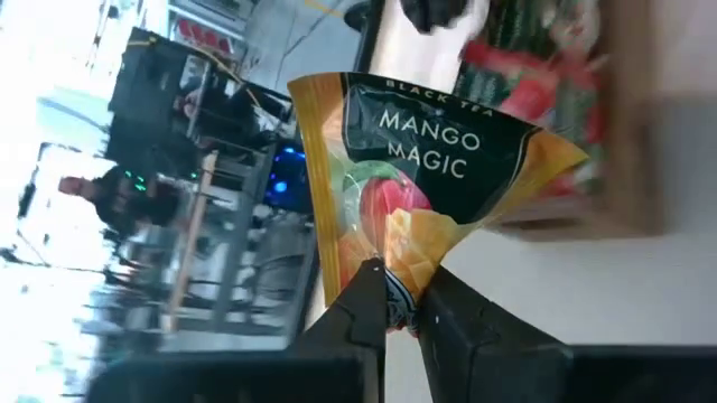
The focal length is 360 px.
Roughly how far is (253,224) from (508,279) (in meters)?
2.77

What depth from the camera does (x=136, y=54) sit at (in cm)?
256.0

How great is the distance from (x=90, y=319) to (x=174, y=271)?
652mm

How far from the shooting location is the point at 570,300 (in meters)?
0.22

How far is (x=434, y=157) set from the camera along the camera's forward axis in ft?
0.30

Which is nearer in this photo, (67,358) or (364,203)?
(364,203)

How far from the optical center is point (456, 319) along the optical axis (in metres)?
0.07

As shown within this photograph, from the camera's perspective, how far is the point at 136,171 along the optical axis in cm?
262.3

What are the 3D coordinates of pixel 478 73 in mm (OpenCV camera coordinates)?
(64, -72, 199)

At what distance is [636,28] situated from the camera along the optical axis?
224 mm

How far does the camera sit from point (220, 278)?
2810 mm

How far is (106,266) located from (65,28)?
1.70 m

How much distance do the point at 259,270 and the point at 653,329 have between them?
2.90 metres

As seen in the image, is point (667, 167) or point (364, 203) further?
point (667, 167)

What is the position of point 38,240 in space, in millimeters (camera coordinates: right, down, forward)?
(-2246, 243, 2496)

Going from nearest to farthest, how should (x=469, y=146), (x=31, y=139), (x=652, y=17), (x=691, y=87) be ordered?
(x=469, y=146) → (x=691, y=87) → (x=652, y=17) → (x=31, y=139)

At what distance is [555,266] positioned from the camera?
0.763 feet
